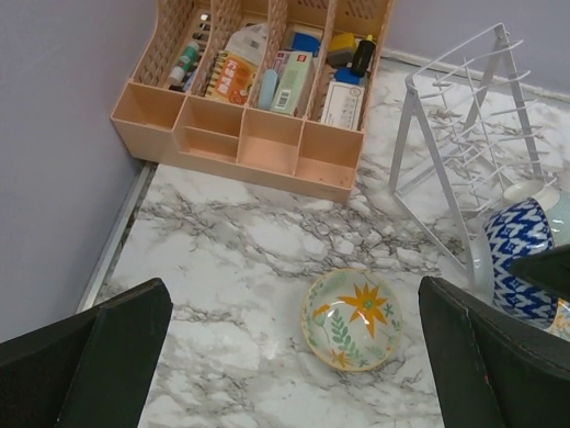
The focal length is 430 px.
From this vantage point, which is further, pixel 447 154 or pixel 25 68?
pixel 447 154

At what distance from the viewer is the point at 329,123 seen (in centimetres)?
63.5

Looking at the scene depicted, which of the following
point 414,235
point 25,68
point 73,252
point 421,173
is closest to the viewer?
point 25,68

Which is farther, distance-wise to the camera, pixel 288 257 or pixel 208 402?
pixel 288 257

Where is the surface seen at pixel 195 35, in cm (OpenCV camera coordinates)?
(-14.8, -29.6, 73.9)

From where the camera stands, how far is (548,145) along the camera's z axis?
0.676 m

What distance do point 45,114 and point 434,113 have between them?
55.0 centimetres

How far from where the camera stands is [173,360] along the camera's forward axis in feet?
1.729

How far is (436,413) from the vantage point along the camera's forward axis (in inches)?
19.71

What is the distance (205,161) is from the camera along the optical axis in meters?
0.613

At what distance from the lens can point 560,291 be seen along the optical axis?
306mm

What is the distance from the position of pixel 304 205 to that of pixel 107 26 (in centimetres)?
32.8

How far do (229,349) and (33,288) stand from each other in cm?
23.0

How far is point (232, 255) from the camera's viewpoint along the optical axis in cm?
58.7

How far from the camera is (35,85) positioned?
431 mm

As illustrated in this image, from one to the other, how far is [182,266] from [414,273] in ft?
1.033

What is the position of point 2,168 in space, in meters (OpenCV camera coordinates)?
(-0.257, -0.041, 0.410)

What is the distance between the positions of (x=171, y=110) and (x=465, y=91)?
0.481 meters

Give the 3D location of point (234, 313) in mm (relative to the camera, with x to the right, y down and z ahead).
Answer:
(-65, 128, 553)

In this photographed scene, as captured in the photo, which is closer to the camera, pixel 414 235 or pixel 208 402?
pixel 208 402

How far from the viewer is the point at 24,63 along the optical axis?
1.349 ft

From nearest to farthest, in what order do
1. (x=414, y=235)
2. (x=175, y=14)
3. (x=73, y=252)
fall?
(x=73, y=252) < (x=414, y=235) < (x=175, y=14)

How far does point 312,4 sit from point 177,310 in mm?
524
